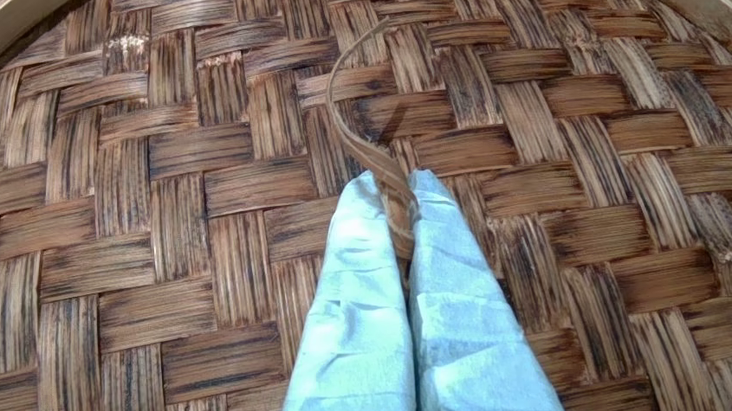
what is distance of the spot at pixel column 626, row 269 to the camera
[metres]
The camera is 0.134 m from the spot at pixel column 626, row 269.
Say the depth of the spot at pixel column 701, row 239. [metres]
It's 0.138 m away.
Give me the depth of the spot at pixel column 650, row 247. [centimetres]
It's roughly 13.6 cm from the lens.
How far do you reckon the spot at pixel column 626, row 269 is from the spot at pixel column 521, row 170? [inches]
Roughly 1.3 in in a straight line.
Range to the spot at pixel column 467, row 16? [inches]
The depth is 6.5 in.
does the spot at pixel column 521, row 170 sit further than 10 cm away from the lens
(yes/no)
Yes
